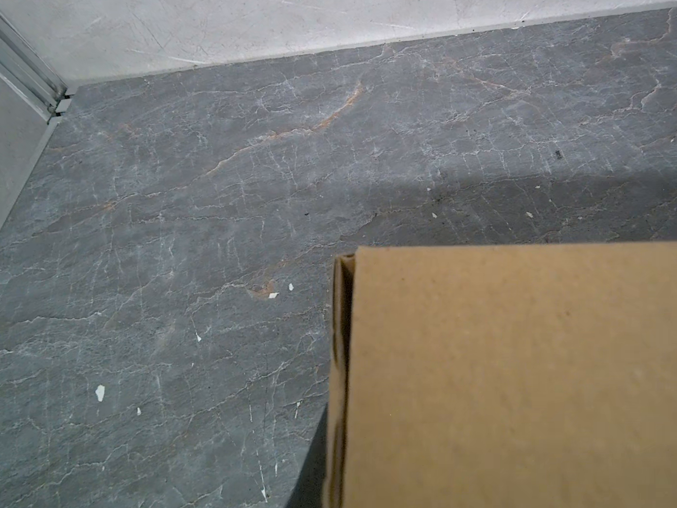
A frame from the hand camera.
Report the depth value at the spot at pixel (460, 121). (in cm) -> Around 29.1 cm.
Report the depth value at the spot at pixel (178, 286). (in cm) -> Around 26.7 cm.
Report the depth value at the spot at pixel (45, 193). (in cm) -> Around 33.5 cm.
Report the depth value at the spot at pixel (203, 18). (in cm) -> Around 36.9 cm.
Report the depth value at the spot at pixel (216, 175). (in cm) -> Around 30.9 cm.
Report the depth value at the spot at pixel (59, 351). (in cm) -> Around 26.1 cm.
